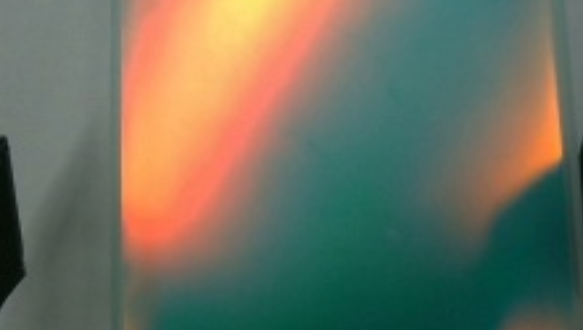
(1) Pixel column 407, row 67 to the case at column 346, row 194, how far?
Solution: 2.6 centimetres
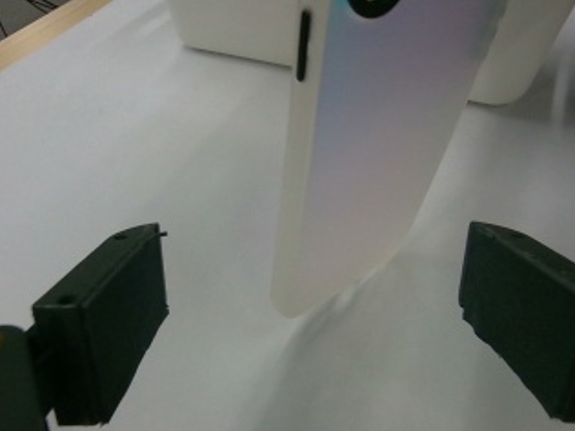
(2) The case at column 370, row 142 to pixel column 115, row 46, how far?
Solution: 31.4 centimetres
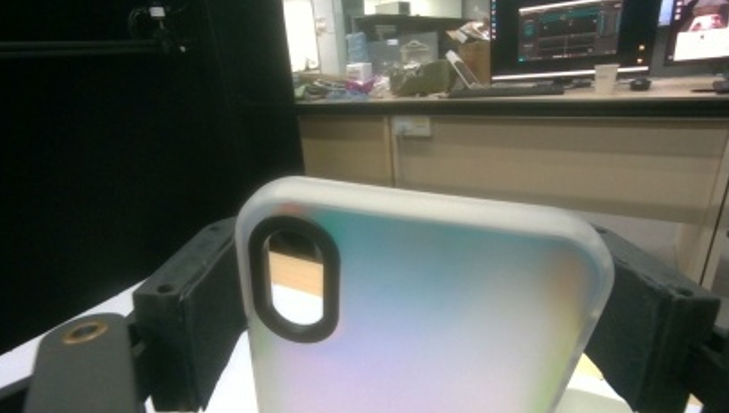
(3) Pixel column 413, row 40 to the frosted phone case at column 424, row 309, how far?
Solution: 207.4 centimetres
